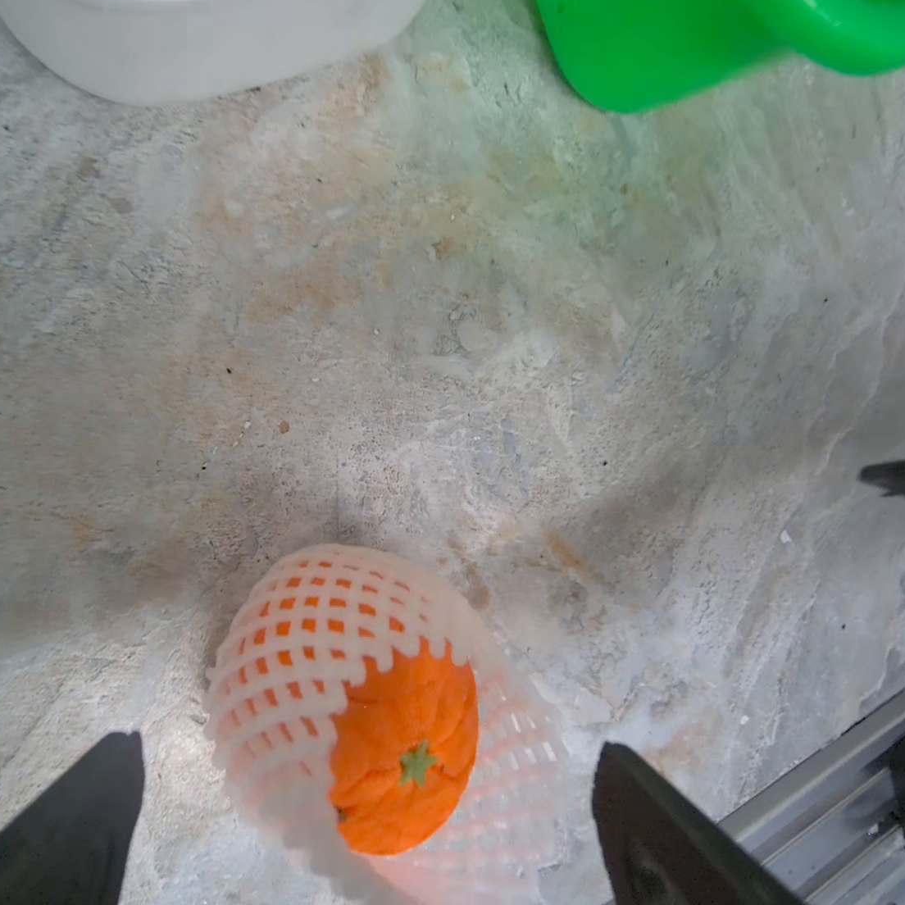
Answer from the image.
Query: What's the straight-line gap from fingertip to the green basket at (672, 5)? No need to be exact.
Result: around 206mm
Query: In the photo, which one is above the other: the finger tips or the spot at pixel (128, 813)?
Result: the finger tips
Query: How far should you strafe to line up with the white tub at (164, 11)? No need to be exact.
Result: 44mm to the left
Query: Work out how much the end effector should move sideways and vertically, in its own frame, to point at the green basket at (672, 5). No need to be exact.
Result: 90mm to the right; 122mm up
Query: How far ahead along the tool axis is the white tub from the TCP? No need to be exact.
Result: around 78mm
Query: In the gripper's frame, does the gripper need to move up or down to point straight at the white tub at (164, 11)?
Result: up
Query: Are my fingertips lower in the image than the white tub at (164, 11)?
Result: yes
